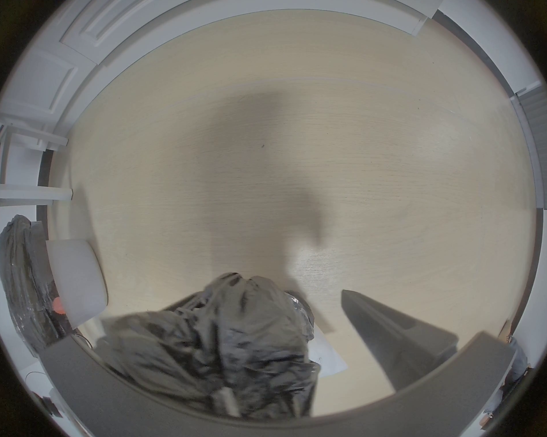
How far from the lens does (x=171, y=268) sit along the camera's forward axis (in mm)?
163

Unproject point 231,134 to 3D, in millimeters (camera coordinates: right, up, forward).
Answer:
(-47, 95, 152)

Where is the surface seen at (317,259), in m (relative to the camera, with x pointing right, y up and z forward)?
(0.045, -0.042, 0.147)

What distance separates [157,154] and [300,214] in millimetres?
202

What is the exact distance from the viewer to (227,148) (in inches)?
6.00

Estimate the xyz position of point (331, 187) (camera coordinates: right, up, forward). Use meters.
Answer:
(0.059, 0.032, 0.143)

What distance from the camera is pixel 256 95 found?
0.148 meters

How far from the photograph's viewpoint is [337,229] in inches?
5.66

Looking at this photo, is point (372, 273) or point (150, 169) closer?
point (372, 273)

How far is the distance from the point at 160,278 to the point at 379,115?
353 mm

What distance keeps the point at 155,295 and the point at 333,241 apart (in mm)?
255

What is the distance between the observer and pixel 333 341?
146 millimetres

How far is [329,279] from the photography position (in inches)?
5.76

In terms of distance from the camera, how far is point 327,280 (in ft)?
0.481

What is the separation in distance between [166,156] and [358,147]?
232 millimetres

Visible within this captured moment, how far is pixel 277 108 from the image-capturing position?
0.147m

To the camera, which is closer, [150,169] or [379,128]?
[379,128]

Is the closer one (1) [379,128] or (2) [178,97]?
(1) [379,128]

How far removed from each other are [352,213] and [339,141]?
7.7cm

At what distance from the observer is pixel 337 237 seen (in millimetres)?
144

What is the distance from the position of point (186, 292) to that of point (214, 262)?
2.50 inches
